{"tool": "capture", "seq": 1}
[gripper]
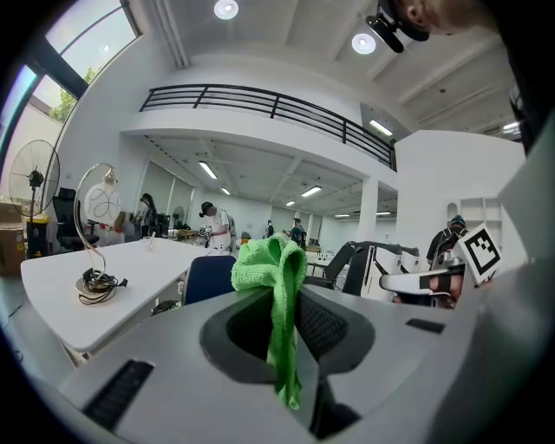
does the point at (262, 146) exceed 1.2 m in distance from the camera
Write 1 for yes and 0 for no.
1
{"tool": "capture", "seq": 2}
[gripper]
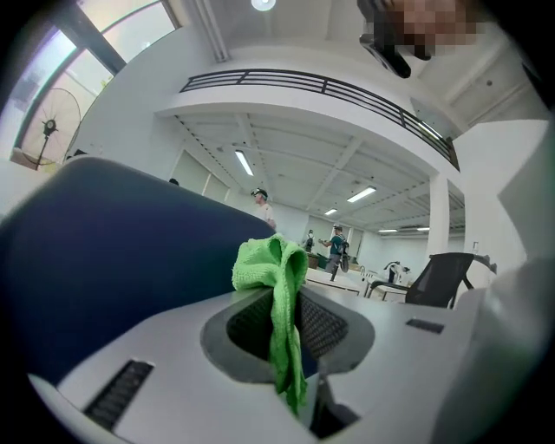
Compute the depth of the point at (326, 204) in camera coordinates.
4.9 m.
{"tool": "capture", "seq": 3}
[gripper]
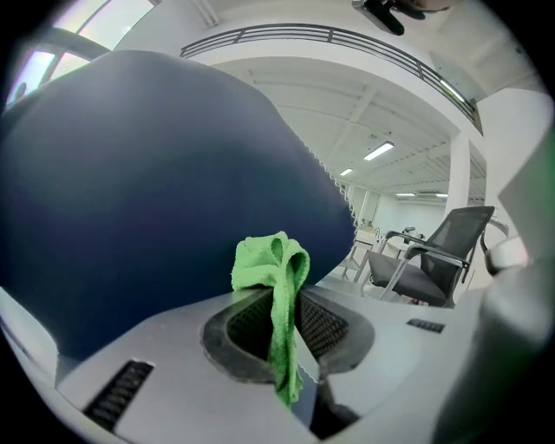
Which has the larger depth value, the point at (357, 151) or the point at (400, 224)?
The point at (400, 224).
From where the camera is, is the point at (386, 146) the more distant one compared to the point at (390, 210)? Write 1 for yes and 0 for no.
0
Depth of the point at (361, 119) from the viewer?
2.0 m.
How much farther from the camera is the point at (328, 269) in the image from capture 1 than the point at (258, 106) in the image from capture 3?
1.4 m.
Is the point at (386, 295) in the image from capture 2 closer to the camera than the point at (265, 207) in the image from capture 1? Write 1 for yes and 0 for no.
1
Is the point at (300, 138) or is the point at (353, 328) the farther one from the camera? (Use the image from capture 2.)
The point at (300, 138).
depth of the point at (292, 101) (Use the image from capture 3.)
2.1 m.
